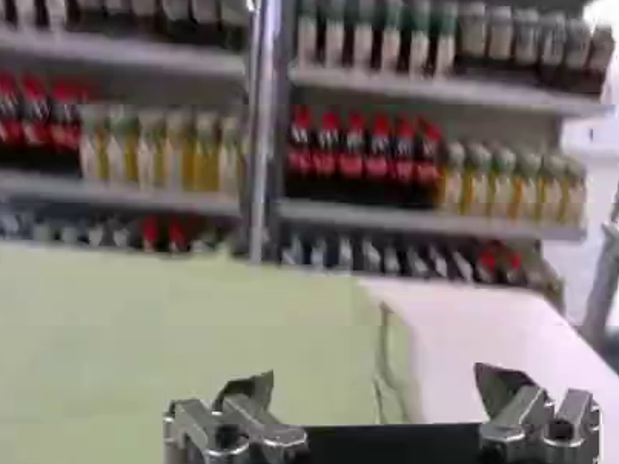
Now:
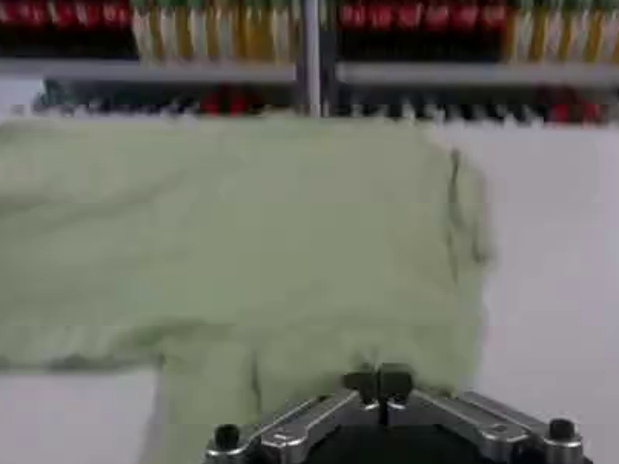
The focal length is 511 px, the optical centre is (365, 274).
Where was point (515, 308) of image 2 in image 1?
hidden
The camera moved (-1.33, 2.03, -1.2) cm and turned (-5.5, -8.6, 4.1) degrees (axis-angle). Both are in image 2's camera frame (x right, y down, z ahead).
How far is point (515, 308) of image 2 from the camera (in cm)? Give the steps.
In image 1: hidden, so can't triangulate
Estimated depth: about 38.4 cm
